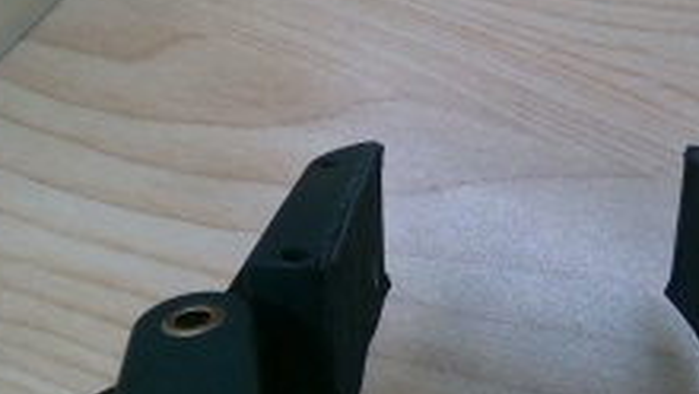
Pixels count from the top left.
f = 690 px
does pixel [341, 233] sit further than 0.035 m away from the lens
Yes
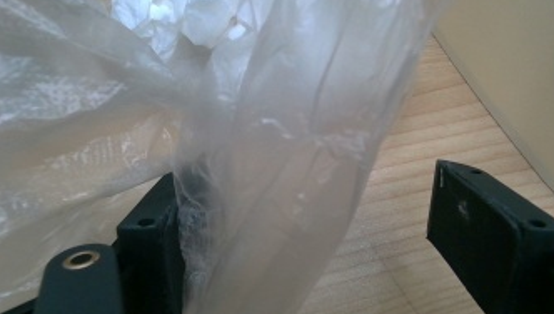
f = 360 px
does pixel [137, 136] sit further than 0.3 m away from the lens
No
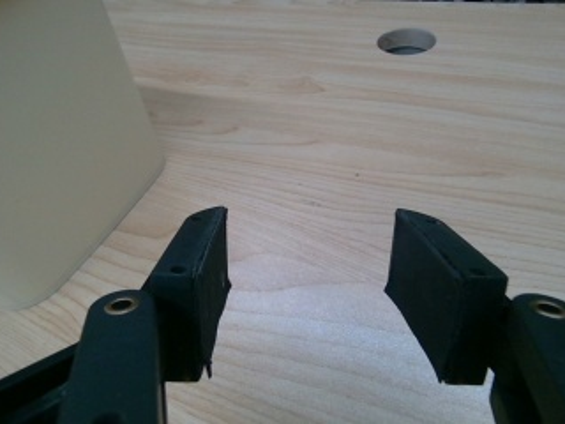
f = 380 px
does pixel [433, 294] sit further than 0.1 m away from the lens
No
